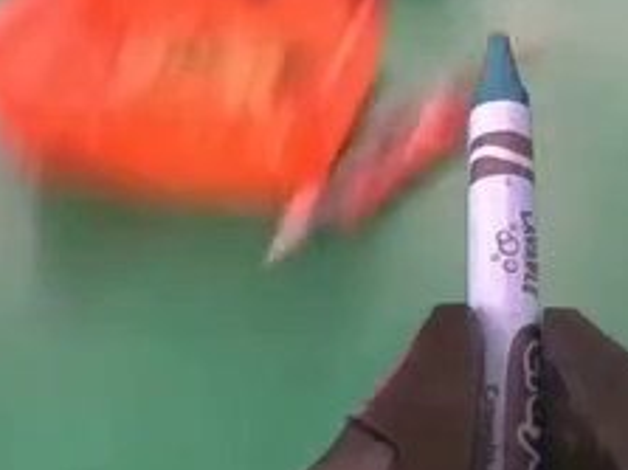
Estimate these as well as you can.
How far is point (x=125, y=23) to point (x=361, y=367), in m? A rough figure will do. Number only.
0.23

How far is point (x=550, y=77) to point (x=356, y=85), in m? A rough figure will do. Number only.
0.09

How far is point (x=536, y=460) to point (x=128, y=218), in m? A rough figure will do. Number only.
0.28

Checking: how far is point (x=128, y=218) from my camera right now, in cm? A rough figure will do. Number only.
36

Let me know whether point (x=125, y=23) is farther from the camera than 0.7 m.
no

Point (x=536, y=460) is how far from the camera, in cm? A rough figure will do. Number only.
9

